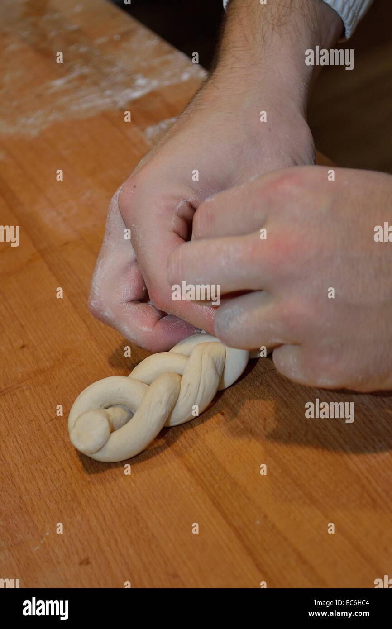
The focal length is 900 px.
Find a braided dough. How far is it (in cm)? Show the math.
Position in the image: (152, 397)
Edges: (72, 442), (245, 350)
Apparent span = √((245 - 72)² + (442 - 350)²) = 196 px
True span ≈ 10.5 cm
Depth = focal length · true span / apparent span = 900 · 10.5 / 196 = 48.2 cm
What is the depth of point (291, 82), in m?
0.511
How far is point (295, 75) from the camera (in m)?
0.515
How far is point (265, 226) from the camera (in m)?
0.408
